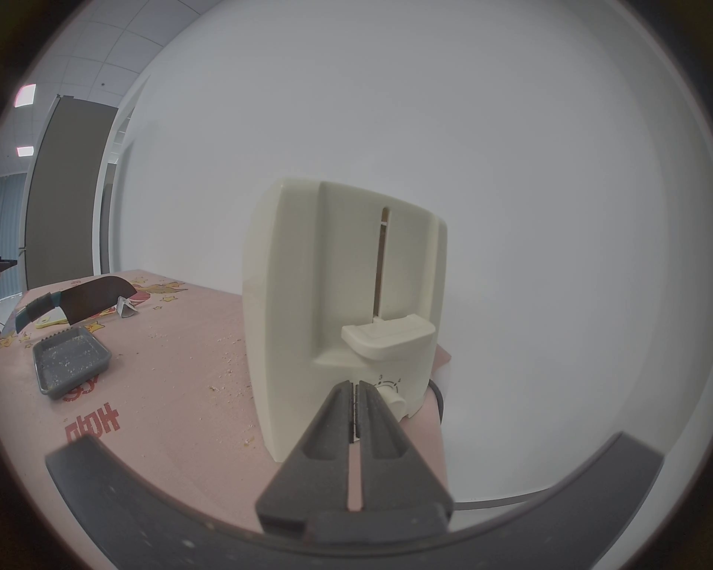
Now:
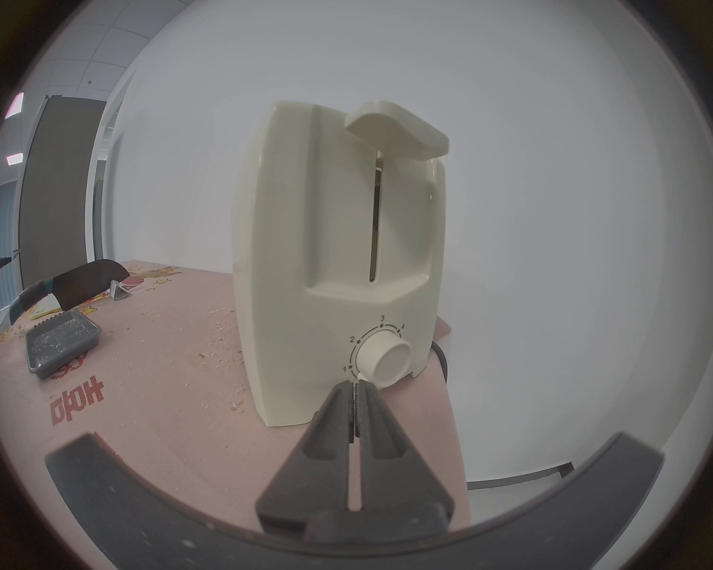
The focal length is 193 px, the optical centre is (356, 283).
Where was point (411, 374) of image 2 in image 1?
[407, 416]
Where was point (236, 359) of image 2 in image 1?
[245, 394]
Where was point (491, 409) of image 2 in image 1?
[488, 435]
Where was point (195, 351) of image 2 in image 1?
[206, 384]
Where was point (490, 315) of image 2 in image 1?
[490, 346]
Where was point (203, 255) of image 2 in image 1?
[210, 273]
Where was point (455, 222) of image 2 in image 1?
[458, 256]
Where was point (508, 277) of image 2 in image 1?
[509, 309]
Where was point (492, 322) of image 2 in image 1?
[492, 352]
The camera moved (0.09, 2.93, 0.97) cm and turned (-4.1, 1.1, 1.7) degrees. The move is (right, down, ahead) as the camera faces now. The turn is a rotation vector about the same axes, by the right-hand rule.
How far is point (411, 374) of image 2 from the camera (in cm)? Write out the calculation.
Match in image 1: (407, 416)
Lens distortion: too large to triangulate
Estimated depth ≈ 14.0 cm
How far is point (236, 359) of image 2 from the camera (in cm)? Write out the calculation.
Match in image 1: (245, 394)
Lens distortion: too large to triangulate
Estimated depth ≈ 14.0 cm
